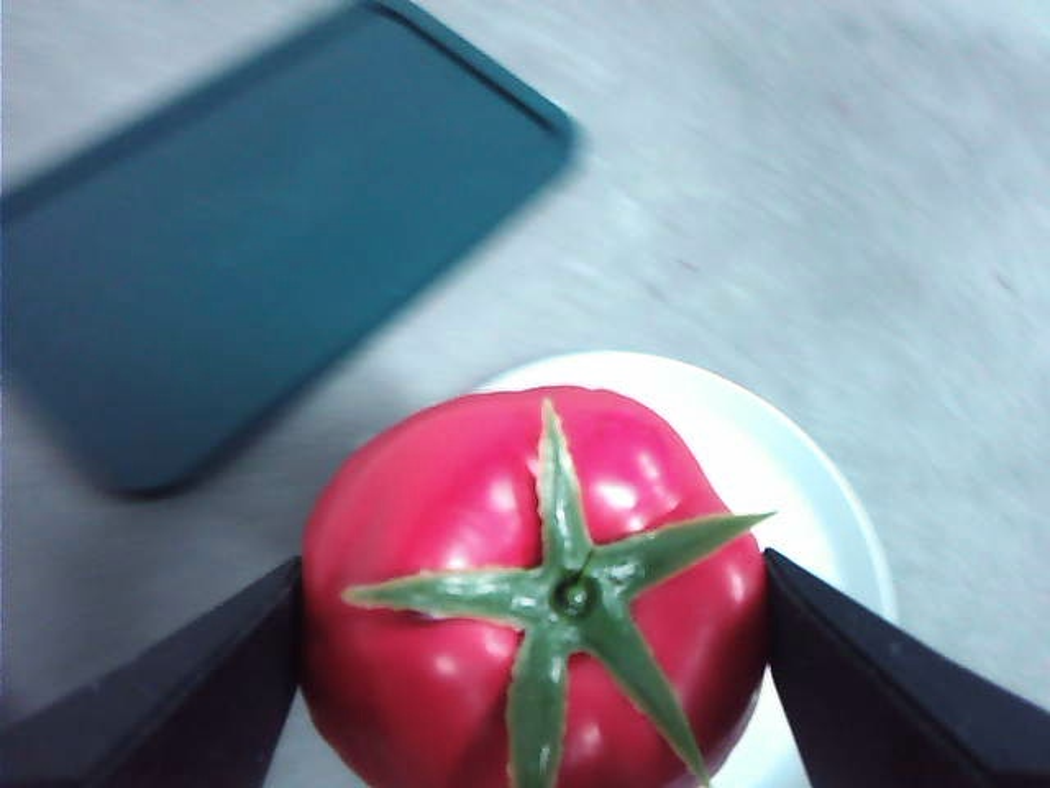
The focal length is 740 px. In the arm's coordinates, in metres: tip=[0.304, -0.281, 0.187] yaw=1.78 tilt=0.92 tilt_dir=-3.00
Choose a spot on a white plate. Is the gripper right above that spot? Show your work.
White plate: at (821, 494)
Where the gripper would land: (543, 573)
Offset right in the picture: about 0.124 m
Offset up in the picture: about 0.084 m
Picture right, in the arm's axes = (cos(yaw), sin(yaw)) = (cos(1.78), sin(1.78)) = (-0.208, 0.978)
Picture up, in the arm's axes = (-sin(yaw), cos(yaw)) = (-0.978, -0.208)
Move = offset right * picture right + offset up * picture up = 0.124 * (-0.208, 0.978) + 0.084 * (-0.978, -0.208) = (-0.108, 0.104) m
Goal = tip + move = (0.304, -0.281) + (-0.108, 0.104) = (0.196, -0.177) m
Distance to move = sqrt((-0.108)^2 + 0.104^2) = 0.150 m
Lined up (within 0.02 m)? 0.150 >= 0.02, so no
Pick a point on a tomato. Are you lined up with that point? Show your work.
Tomato: at (534, 593)
Where the gripper would land: (543, 573)
Offset right in the picture: about -0.003 m
Offset up in the picture: about -0.010 m
Picture right, in the arm's axes = (cos(yaw), sin(yaw)) = (cos(1.78), sin(1.78)) = (-0.208, 0.978)
Picture up, in the arm's axes = (-sin(yaw), cos(yaw)) = (-0.978, -0.208)
Move = offset right * picture right + offset up * picture up = -0.003 * (-0.208, 0.978) + (-0.010) * (-0.978, -0.208) = (0.010, -0.001) m
Goal = tip + move = (0.304, -0.281) + (0.010, -0.001) = (0.314, -0.282) m
Distance to move = sqrt(0.010^2 + (-0.001)^2) = 0.010 m
Lined up (within 0.02 m)? 0.010 < 0.02, so yes
